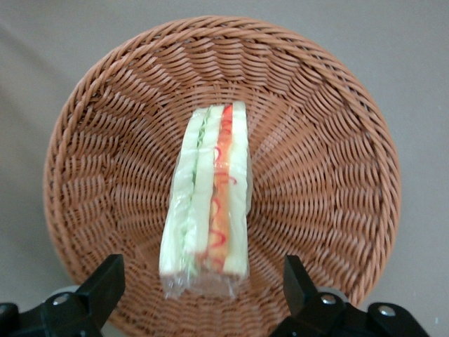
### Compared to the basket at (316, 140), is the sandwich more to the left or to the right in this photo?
left

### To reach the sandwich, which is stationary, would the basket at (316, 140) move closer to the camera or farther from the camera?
closer

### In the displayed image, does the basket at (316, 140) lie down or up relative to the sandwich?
up

